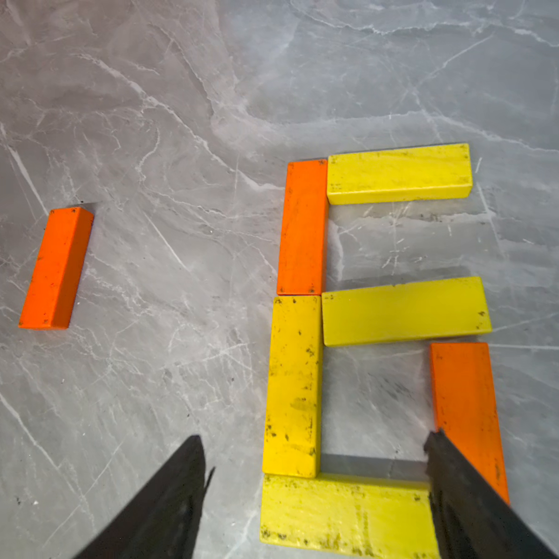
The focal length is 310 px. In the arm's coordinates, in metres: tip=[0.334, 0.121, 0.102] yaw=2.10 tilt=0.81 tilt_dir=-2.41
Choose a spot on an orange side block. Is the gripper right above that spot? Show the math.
Orange side block: pixel (48, 305)
Going straight down, the gripper lands at: (351, 423)
Offset right in the image ≈ -0.216 m
Offset up in the image ≈ 0.067 m
Image right, in the arm's axes = (cos(yaw), sin(yaw)) = (cos(2.10), sin(2.10)) = (-0.505, 0.863)
Image up, in the arm's axes = (-sin(yaw), cos(yaw)) = (-0.863, -0.505)
Move = offset right × image right + offset up × image up = -0.216 × (-0.505, 0.863) + 0.067 × (-0.863, -0.505) = (0.051, -0.220) m
New position = tip + move = (0.334, 0.121) + (0.051, -0.220) = (0.385, -0.099) m
Length of the move = √(0.051² + (-0.220)²) = 0.226 m
Lined up (within 0.02 m)? 0.226 ≥ 0.02, so no
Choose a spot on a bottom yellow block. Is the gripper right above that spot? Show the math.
Bottom yellow block: pixel (362, 517)
Going straight down, the gripper lands at: (351, 423)
Offset right in the image ≈ 0.006 m
Offset up in the image ≈ -0.038 m
Image right, in the arm's axes = (cos(yaw), sin(yaw)) = (cos(2.10), sin(2.10)) = (-0.505, 0.863)
Image up, in the arm's axes = (-sin(yaw), cos(yaw)) = (-0.863, -0.505)
Move = offset right × image right + offset up × image up = 0.006 × (-0.505, 0.863) + (-0.038) × (-0.863, -0.505) = (0.030, 0.024) m
New position = tip + move = (0.334, 0.121) + (0.030, 0.024) = (0.364, 0.145) m
Length of the move = √(0.030² + 0.024²) = 0.038 m
Lined up (within 0.02 m)? 0.038 ≥ 0.02, so no
